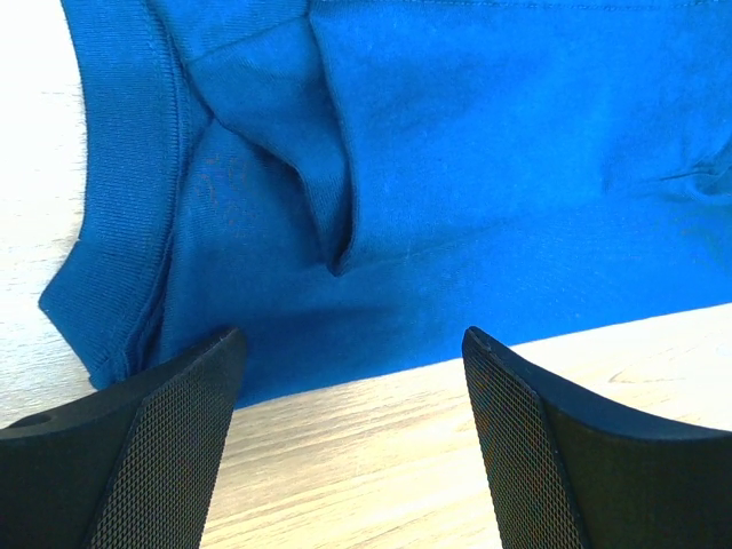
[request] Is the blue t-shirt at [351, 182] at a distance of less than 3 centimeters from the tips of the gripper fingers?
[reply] no
